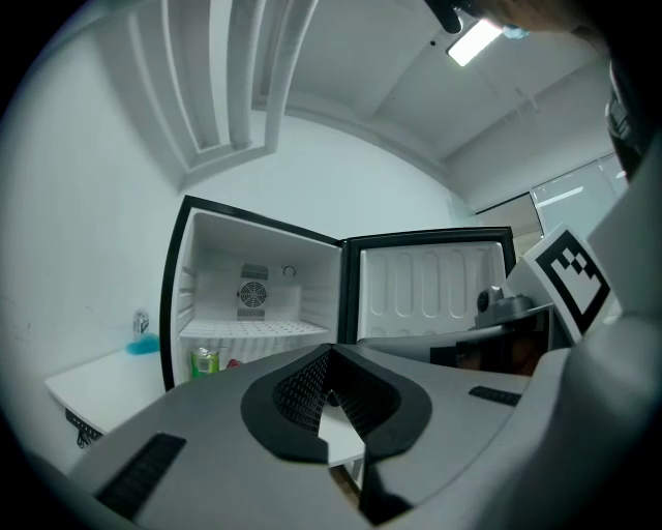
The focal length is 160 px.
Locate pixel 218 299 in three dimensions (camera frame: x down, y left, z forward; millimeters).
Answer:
(99, 331, 402)

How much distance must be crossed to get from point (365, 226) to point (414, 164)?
1.282 metres

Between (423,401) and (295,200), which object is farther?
(295,200)

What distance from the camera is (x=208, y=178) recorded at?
0.701 metres

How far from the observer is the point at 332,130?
1134mm

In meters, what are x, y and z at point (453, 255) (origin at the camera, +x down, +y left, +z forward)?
(-0.025, -0.276, 0.297)

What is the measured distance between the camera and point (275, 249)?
44.4 cm

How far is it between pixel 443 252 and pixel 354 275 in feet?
0.719

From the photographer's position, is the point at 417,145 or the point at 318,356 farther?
the point at 417,145

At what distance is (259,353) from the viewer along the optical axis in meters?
0.449

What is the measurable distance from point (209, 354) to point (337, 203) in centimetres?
99.4

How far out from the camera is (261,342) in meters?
0.462

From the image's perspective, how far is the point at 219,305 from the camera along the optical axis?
0.401 metres

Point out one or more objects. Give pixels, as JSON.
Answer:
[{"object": "ceiling lamp", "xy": [475, 42]}]

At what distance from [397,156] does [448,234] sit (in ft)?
5.427

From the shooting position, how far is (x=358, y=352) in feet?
0.301

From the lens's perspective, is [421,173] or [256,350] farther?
[421,173]

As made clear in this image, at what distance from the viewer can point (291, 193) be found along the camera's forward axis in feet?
2.857
